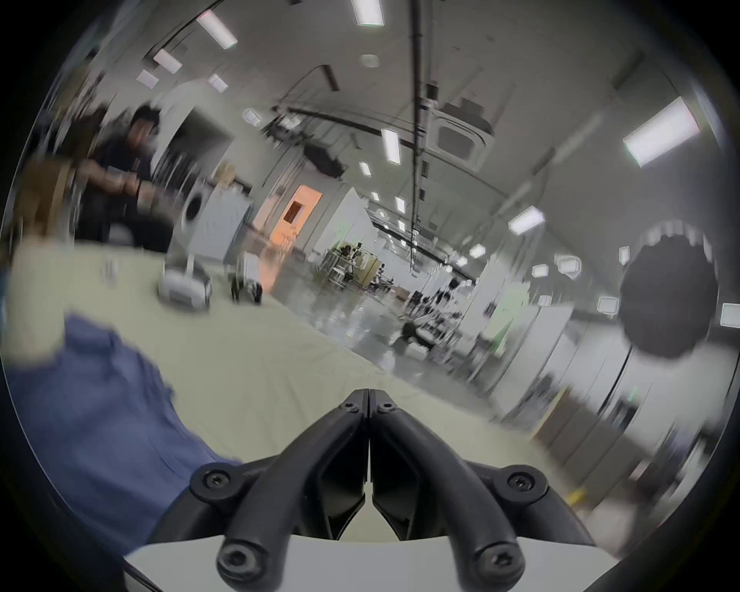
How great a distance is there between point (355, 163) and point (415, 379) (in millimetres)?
7083

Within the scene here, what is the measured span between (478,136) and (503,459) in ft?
11.217

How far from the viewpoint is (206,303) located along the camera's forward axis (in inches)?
21.36

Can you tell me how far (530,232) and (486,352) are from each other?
4098 mm

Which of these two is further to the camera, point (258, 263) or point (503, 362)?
point (503, 362)

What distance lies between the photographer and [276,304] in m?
1.013

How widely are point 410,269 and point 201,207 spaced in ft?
21.289

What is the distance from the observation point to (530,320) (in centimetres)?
295.1

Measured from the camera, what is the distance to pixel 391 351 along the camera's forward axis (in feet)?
10.034

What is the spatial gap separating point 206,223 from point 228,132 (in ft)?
17.832

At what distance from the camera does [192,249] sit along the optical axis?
5.819ft

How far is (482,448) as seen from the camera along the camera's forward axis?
0.611 metres

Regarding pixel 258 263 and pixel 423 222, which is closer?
pixel 258 263

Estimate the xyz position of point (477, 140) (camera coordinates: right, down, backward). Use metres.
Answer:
(1.510, -2.197, -2.321)

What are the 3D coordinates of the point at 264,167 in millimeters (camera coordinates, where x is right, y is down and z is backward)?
(-3671, -4453, -6119)

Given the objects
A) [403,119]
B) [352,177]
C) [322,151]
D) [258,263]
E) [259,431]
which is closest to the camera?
[259,431]

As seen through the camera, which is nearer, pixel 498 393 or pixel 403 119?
pixel 498 393

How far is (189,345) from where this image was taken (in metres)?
0.403

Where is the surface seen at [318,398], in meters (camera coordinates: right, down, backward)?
(-0.141, 0.273, -0.536)

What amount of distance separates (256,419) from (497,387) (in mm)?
3561

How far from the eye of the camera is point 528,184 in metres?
3.441

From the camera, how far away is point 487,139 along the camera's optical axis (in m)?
2.186

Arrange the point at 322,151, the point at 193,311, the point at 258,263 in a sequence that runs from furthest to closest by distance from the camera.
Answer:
the point at 322,151 → the point at 258,263 → the point at 193,311
